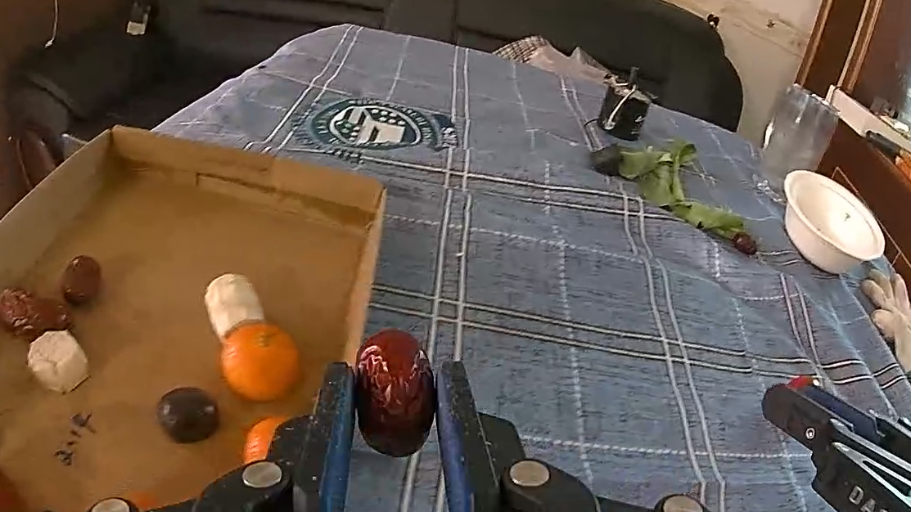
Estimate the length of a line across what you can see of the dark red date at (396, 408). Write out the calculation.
Actual size ≈ 3.2 cm
Edge pixels: (394, 328), (398, 457)
Size in pixels = √((398 − 394)² + (457 − 328)²) = 129 px
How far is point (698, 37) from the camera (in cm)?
115.9
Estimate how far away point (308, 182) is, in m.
0.318
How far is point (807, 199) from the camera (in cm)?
44.4
